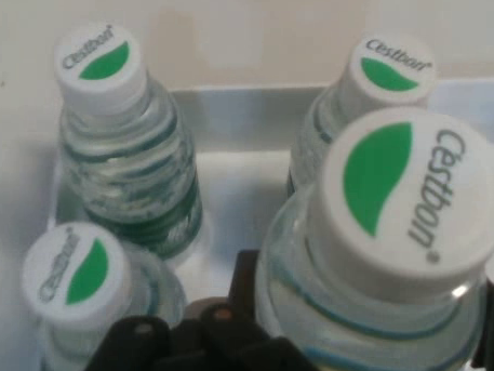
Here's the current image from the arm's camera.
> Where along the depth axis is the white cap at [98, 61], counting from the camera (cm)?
23.1 cm
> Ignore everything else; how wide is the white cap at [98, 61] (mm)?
30 mm
